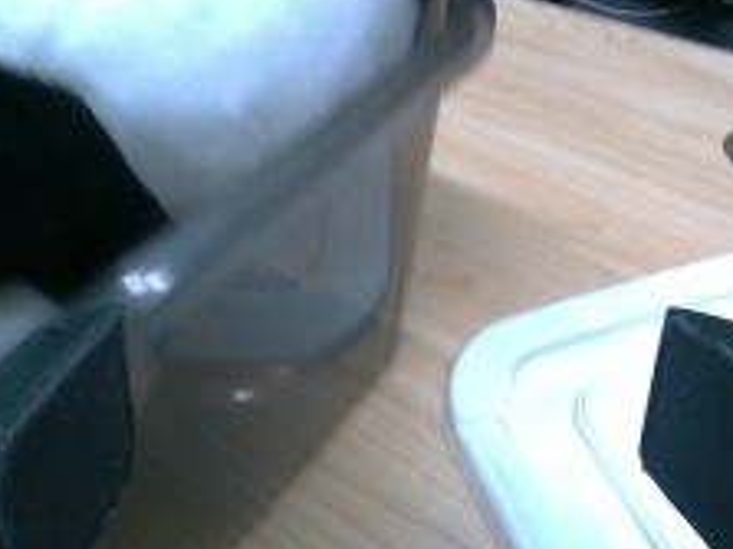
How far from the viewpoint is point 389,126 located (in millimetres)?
151

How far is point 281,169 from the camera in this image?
0.137 m

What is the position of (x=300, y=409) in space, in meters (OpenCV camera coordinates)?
(-0.023, 0.048, 0.250)

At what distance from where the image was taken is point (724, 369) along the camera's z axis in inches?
3.44

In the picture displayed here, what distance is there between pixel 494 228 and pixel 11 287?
0.244 metres

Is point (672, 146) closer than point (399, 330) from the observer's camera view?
No

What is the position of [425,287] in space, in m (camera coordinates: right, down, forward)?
(0.024, 0.006, 0.294)

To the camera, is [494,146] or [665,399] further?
[494,146]

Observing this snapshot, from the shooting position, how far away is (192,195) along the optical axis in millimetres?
139

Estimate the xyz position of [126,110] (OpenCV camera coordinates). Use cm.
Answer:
(-4.3, -2.9, 12.7)

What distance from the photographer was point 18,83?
0.371 ft

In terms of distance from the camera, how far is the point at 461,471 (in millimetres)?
232

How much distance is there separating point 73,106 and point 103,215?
19 mm

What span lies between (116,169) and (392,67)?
0.218 ft

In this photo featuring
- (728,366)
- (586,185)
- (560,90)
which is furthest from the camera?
(560,90)

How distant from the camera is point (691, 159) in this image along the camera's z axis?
355 mm

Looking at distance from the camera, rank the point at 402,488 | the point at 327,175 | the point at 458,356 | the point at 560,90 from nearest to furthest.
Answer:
1. the point at 327,175
2. the point at 402,488
3. the point at 458,356
4. the point at 560,90

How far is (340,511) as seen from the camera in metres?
0.221

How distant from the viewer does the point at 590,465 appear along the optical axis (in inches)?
9.18

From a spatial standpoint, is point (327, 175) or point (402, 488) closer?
point (327, 175)

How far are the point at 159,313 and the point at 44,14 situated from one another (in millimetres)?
60

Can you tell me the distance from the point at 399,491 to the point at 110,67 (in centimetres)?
15.7

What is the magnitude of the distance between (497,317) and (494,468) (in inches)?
2.82
